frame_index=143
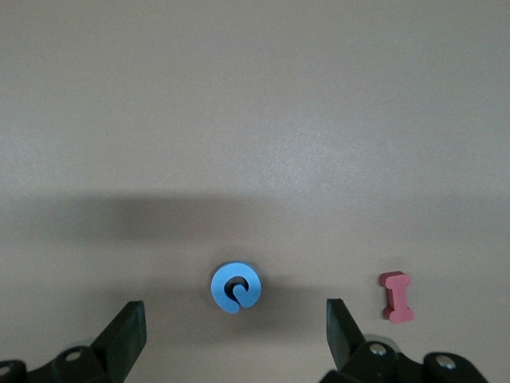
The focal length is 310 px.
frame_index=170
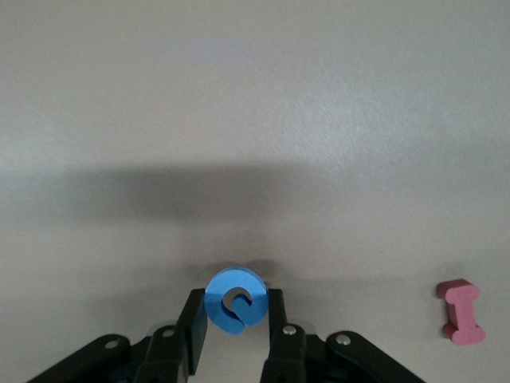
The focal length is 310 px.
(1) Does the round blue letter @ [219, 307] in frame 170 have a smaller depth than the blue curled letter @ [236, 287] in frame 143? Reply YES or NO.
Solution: YES.
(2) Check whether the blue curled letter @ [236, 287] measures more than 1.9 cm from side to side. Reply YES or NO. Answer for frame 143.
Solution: YES.
